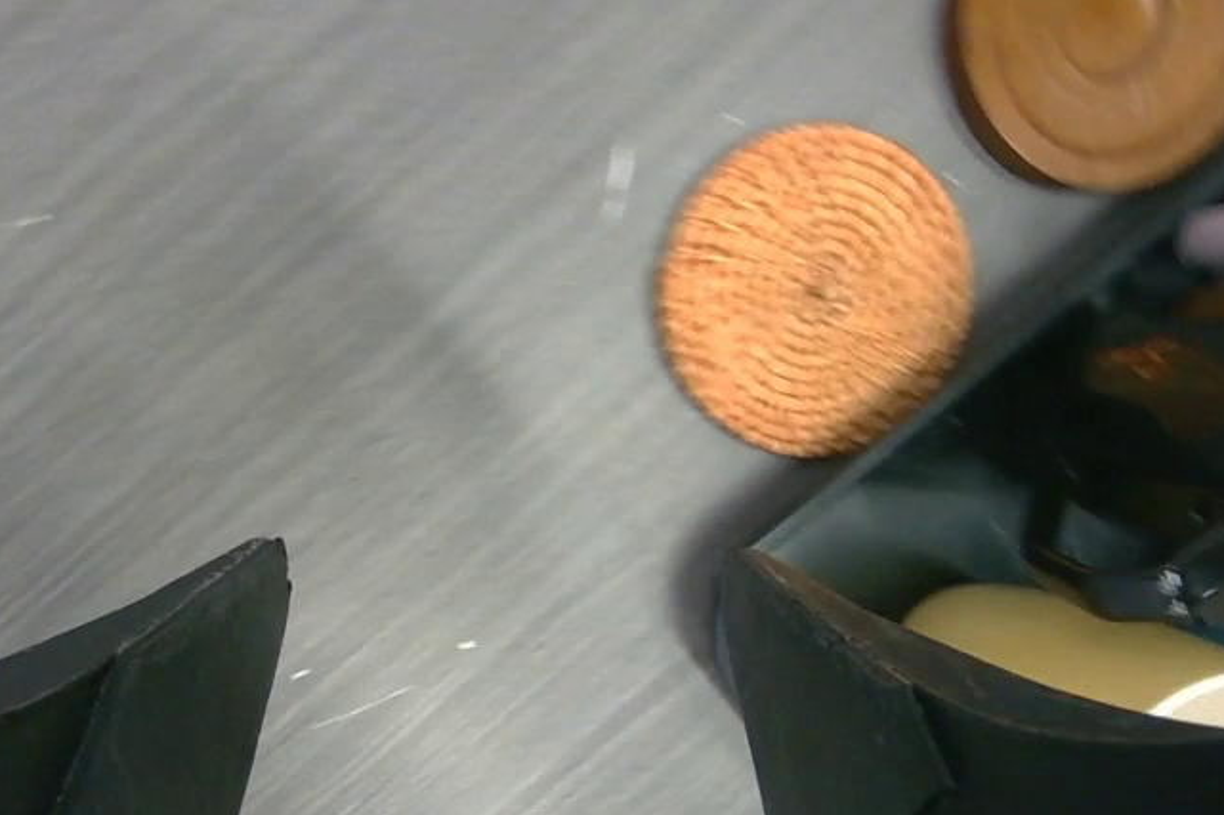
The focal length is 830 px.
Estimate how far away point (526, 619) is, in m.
0.280
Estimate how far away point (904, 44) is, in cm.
26.4
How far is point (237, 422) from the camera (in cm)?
25.8
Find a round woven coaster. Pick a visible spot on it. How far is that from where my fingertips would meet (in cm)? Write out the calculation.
Where the fingertips would meet: at (501, 558), depth ≈ 14.9 cm
Round woven coaster: at (816, 268), depth ≈ 26.8 cm
Forward = object depth - fingertip depth = 26.8 - 14.9 = 11.9 cm
Right of the fingertips ≈ 10.1 cm
Down from the fingertips ≈ -8.0 cm
Total distance = √(forward² + right² + down²) = √(11.9² + 10.1² + (-8.0)²) = 17.5 cm
